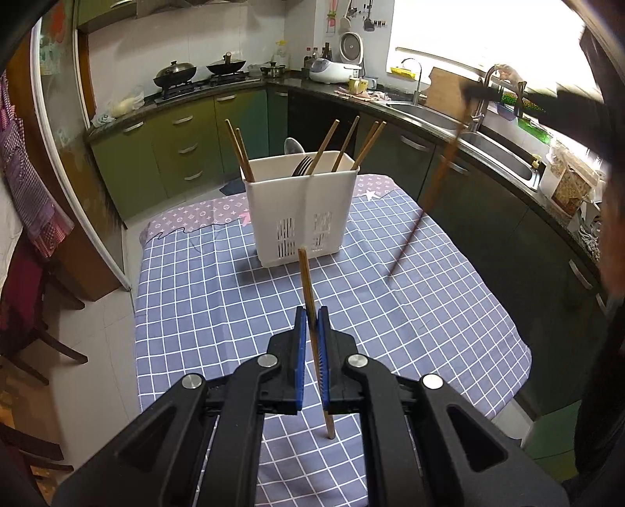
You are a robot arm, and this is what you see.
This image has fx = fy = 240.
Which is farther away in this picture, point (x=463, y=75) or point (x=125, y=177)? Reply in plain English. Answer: Point (x=125, y=177) sits farther back.
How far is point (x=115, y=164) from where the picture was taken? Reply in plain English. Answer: I'd estimate 1.098 m.
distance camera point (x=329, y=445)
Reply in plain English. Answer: Estimated at 0.210 m.
